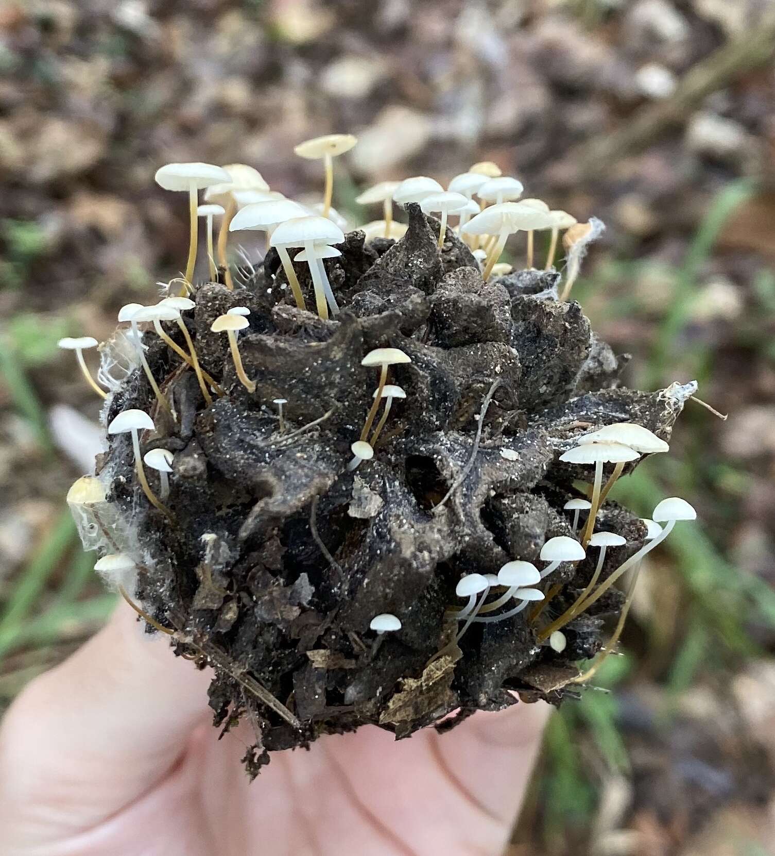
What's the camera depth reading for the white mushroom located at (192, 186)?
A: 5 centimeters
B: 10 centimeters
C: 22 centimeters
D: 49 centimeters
B

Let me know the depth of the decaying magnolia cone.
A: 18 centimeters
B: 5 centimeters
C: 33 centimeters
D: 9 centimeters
D

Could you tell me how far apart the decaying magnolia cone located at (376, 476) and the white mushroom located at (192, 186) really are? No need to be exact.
4 centimeters

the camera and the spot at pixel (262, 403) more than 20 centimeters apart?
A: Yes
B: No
B

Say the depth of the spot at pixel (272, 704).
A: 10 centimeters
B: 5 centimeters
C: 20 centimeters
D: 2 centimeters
A

